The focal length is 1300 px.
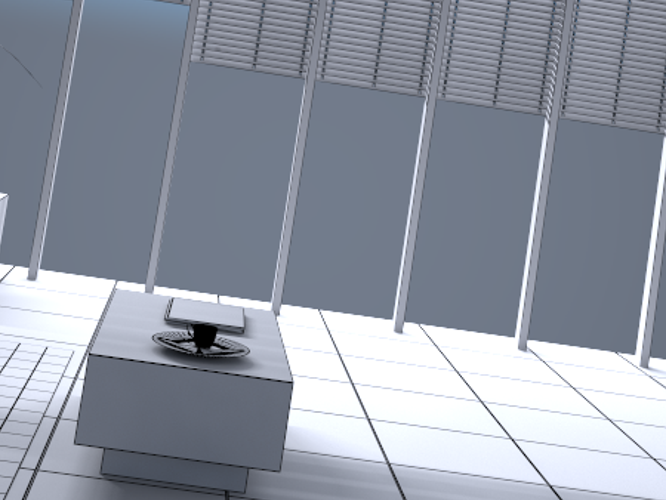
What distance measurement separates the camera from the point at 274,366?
445 centimetres

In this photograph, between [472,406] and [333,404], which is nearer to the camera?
[333,404]

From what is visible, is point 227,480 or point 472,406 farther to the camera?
point 472,406

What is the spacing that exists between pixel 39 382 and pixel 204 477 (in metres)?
1.20

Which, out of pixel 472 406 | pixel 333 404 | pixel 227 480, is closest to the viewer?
pixel 227 480

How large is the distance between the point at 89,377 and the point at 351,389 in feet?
6.77

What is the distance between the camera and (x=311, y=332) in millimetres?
7259

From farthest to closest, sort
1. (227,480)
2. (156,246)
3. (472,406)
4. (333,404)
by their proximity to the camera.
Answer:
(156,246) > (472,406) > (333,404) > (227,480)

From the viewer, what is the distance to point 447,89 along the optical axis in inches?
301

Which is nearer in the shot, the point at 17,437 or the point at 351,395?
the point at 17,437

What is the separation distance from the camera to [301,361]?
255 inches

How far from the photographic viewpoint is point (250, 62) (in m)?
7.50

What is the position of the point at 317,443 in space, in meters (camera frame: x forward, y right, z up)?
(5.13, -0.06, -0.70)

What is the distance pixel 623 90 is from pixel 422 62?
1.21m

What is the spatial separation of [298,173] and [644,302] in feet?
7.09

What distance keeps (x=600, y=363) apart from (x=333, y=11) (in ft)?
8.25

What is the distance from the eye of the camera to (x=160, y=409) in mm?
4240

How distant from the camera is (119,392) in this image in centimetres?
422

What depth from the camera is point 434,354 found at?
7.21 metres

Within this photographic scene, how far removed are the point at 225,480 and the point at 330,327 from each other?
3119 millimetres

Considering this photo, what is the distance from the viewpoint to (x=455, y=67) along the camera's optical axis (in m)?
7.61

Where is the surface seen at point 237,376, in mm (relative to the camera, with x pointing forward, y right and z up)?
(4249, -301, -386)

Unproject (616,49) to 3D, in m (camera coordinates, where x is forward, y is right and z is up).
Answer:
(7.69, 1.68, 1.17)
